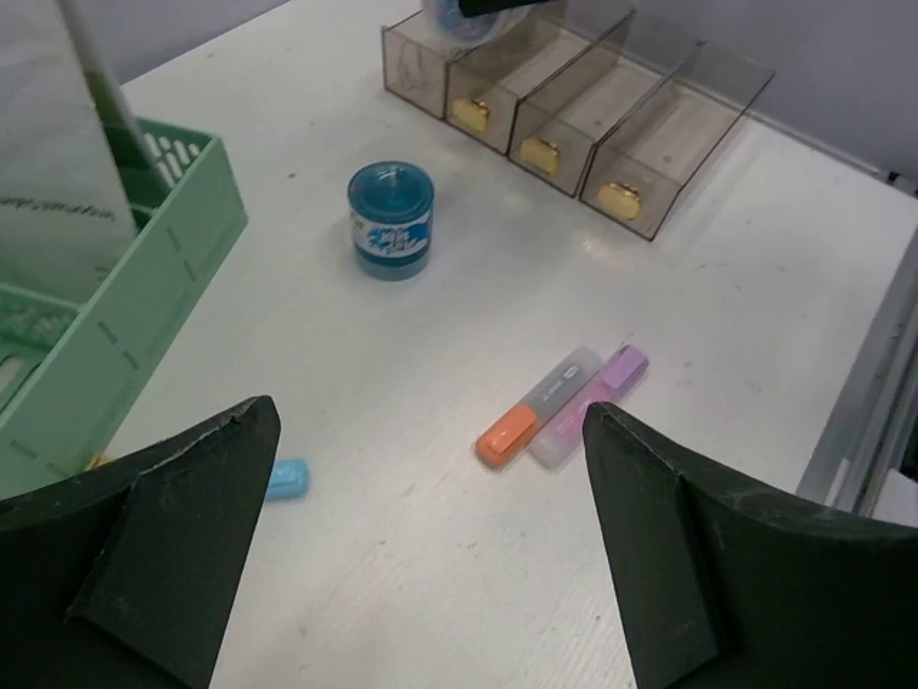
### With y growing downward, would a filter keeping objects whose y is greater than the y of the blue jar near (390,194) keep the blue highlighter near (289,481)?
yes

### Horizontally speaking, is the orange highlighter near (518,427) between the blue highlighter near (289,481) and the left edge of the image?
no

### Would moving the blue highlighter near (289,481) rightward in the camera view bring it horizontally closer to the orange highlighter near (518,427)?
yes

